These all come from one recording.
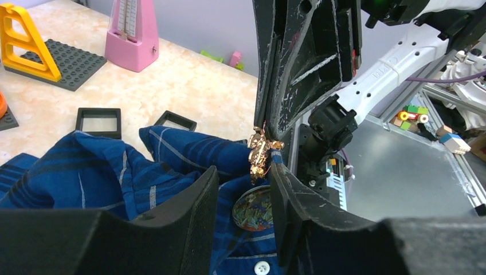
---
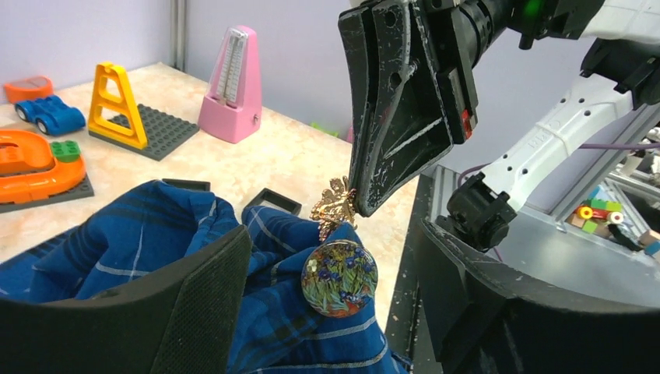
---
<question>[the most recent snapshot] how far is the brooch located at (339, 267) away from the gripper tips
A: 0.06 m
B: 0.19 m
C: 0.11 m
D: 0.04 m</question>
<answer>D</answer>
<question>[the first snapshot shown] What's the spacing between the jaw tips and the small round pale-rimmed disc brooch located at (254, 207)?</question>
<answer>0.03 m.</answer>
